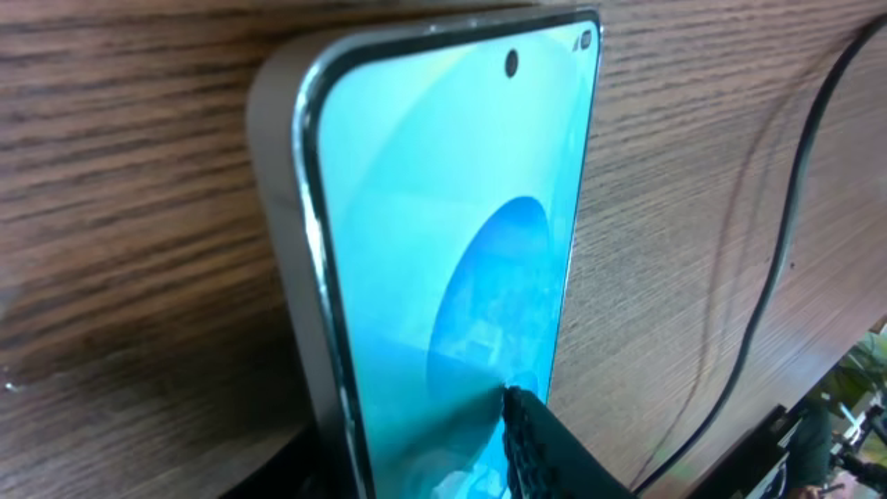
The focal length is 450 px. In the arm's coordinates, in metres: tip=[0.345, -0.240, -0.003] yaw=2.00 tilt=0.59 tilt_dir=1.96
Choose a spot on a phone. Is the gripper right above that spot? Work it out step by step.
Phone: at (420, 118)
Where the gripper would land: (439, 409)
Gap right in the image ~ -0.005 m
Gap up in the image ~ 0.062 m
Image right, in the arm's axes = (cos(yaw), sin(yaw)) = (cos(2.00), sin(2.00)) = (-0.416, 0.909)
Image up, in the arm's axes = (-sin(yaw), cos(yaw)) = (-0.909, -0.416)
Move = gap right * image right + gap up * image up = -0.005 * (-0.416, 0.909) + 0.062 * (-0.909, -0.416) = (-0.054, -0.030) m
Goal = tip + move = (0.345, -0.240) + (-0.054, -0.030) = (0.291, -0.270) m
Length of the move = sqrt((-0.054)**2 + (-0.030)**2) = 0.062 m
Lined up (within 0.02 m)? 0.062 >= 0.02, so no
